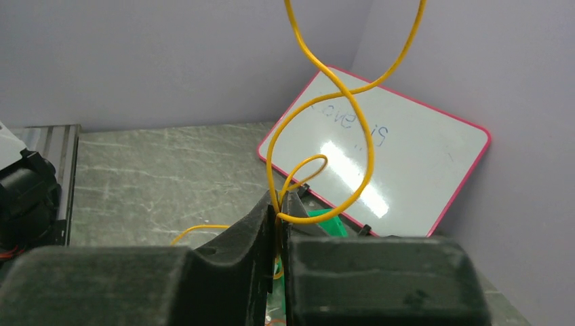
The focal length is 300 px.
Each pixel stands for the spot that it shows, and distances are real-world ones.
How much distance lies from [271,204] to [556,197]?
1.911 feet

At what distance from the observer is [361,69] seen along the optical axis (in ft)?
2.858

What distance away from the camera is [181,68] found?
0.684 meters

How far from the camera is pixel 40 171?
15.29 inches

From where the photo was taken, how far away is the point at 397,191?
582 millimetres

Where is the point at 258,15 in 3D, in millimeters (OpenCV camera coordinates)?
(-81, -341, 684)

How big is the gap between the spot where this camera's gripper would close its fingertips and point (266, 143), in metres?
0.572

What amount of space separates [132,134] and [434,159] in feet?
2.209

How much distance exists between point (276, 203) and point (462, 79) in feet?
2.078

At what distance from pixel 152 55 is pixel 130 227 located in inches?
14.72

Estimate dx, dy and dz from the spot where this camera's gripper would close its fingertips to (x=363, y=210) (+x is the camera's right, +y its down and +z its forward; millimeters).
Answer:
(147, 78, 437)

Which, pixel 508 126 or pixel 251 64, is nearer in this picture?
pixel 508 126

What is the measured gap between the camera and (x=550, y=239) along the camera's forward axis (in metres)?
0.500

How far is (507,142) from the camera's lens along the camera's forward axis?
1.787 feet

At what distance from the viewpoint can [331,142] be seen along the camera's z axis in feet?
2.185

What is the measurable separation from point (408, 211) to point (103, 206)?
22.07 inches

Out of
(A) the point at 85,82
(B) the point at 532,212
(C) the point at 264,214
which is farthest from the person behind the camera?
(A) the point at 85,82

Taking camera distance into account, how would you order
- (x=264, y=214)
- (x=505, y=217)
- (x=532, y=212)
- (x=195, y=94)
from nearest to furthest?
(x=264, y=214)
(x=532, y=212)
(x=505, y=217)
(x=195, y=94)

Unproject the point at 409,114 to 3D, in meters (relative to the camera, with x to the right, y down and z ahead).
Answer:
(0.253, -0.102, 0.637)

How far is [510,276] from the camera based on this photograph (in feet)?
1.829

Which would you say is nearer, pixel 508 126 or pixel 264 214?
pixel 264 214

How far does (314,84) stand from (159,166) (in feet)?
1.354

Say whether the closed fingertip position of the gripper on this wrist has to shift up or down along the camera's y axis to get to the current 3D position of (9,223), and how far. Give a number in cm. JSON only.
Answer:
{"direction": "down", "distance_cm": 6.3}

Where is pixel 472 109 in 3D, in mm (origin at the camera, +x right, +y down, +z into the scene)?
(366, -106, 596)

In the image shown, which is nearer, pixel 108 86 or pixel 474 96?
pixel 474 96

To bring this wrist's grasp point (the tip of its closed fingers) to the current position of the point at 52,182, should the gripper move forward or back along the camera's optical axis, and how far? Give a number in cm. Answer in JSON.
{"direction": "forward", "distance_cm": 25.8}

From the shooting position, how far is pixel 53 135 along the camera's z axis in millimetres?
625
